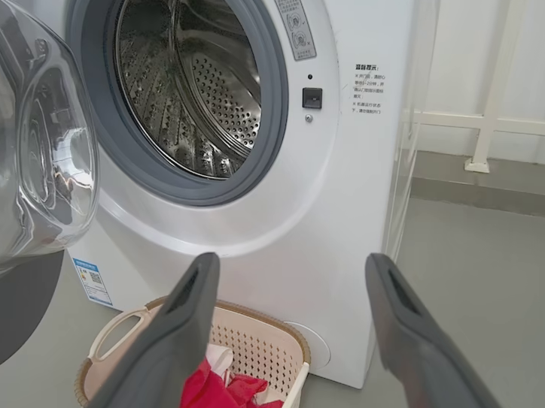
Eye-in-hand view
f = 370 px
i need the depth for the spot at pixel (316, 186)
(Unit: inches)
17.4 in.
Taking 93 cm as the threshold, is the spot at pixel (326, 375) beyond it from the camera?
No.
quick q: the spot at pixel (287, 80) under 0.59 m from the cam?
Yes.
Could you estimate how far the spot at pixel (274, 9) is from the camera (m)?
0.391 m.
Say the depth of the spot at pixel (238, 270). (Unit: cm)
54.7 cm.
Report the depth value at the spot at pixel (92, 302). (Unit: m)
0.817 m.
